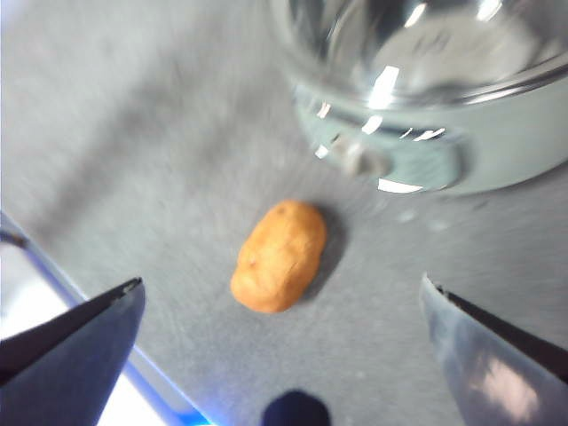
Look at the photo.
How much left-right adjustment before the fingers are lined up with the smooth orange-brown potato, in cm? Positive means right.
-0.8
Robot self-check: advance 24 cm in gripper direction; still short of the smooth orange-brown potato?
no
